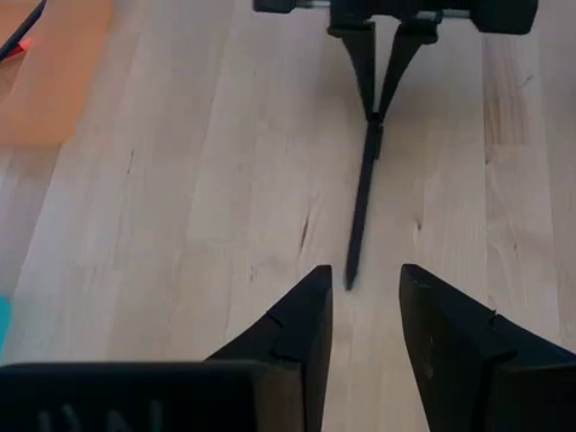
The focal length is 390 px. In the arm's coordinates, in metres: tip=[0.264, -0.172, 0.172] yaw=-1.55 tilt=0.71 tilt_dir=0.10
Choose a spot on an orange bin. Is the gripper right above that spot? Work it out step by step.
Orange bin: pixel (22, 109)
Spot straight below the gripper: (360, 336)
Gap right in the image ≈ -0.267 m
Gap up in the image ≈ 0.172 m
Image right, in the arm's axes = (cos(yaw), sin(yaw)) = (cos(-1.55), sin(-1.55)) = (0.021, -1.000)
Image up, in the arm's axes = (-sin(yaw), cos(yaw)) = (1.000, 0.021)
Move = gap right × image right + gap up × image up = -0.267 × (0.021, -1.000) + 0.172 × (1.000, 0.021) = (0.166, 0.271) m
New position = tip + move = (0.264, -0.172) + (0.166, 0.271) = (0.430, 0.099) m
Length of the move = √(0.166² + 0.271²) = 0.318 m
Lined up (within 0.02 m)? 0.318 ≥ 0.02, so no
